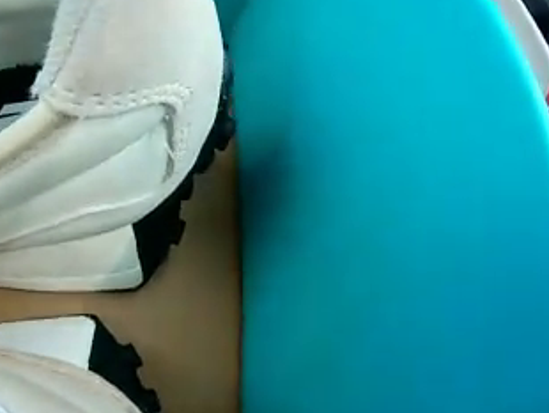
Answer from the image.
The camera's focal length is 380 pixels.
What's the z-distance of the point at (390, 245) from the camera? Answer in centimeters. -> I'd say 8 centimeters.
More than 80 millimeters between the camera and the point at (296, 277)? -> Yes
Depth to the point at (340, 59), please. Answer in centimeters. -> 10 centimeters or so.
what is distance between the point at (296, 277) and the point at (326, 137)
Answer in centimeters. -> roughly 5 centimeters
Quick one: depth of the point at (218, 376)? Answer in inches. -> It's roughly 6 inches from the lens.
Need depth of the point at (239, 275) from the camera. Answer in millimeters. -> Approximately 163 millimeters.
